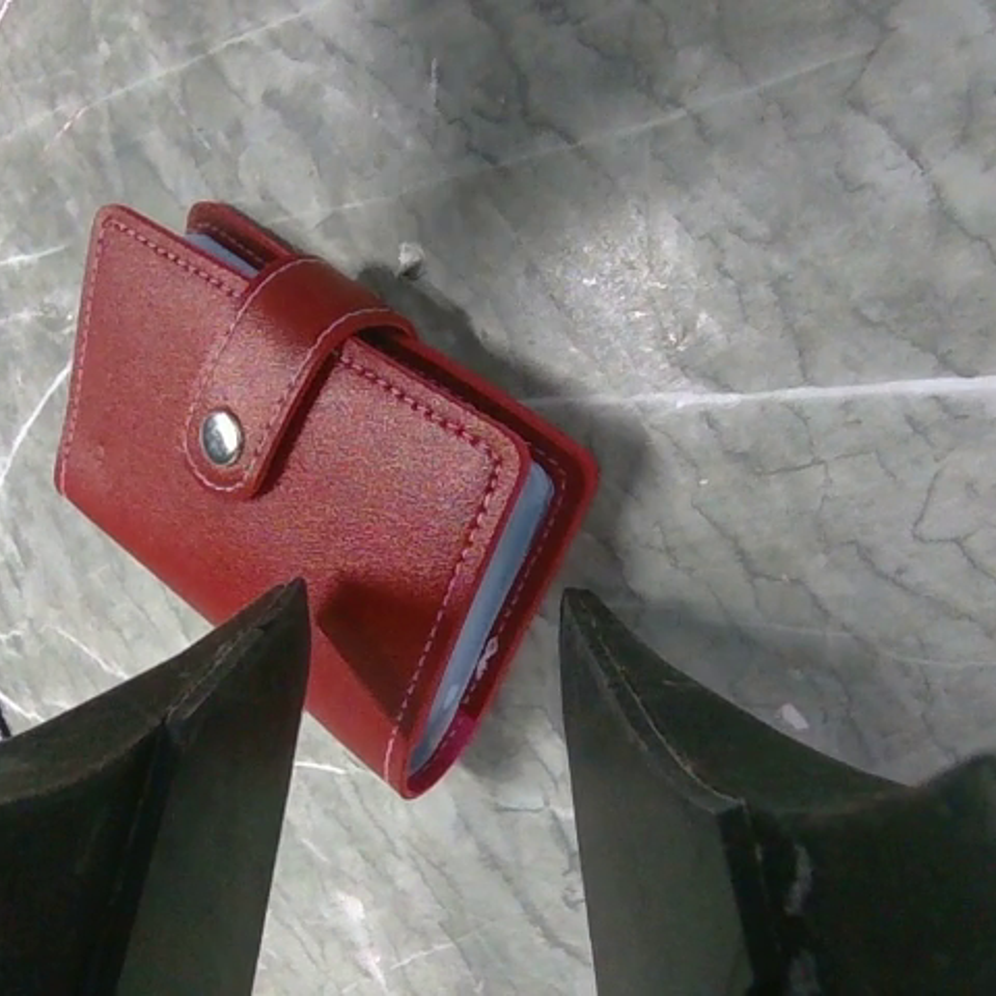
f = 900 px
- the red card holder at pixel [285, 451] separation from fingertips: 3.6cm
